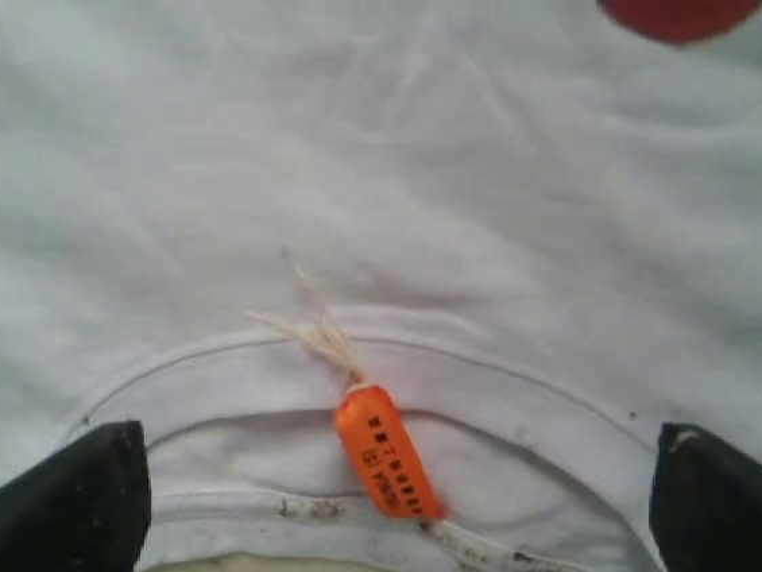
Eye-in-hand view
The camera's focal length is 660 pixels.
If a tool sweeps the orange tag at (390, 452) rightward in the camera image, does the orange tag at (390, 452) get closer to the ribbed collar at (239, 381)?
(1) no
(2) yes
Answer:
(1) no
Between the ribbed collar at (239, 381) and the orange tag at (390, 452), which has the smaller pixel column number, counting from the image's left edge: the orange tag at (390, 452) or the ribbed collar at (239, 381)?
(1) the ribbed collar
(2) the orange tag
Answer:
(1) the ribbed collar
